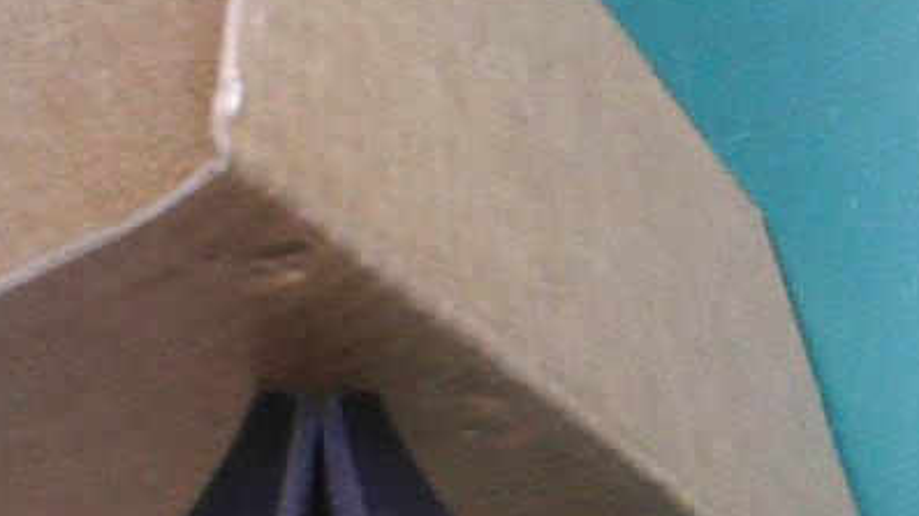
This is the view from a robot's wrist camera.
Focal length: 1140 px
Left or right of the gripper: the box located at (x=491, y=135)?
=> right
To aim straight at the box located at (x=491, y=135), how far up or down in the end effector's frame should the gripper travel (inches)? A rough figure will do.
=> 1 up
Determine if the end effector, advanced 2.4 inches along its pointing direction, would still be short of the box located at (x=491, y=135). Write 1 for yes and 0 for no.
=> 0
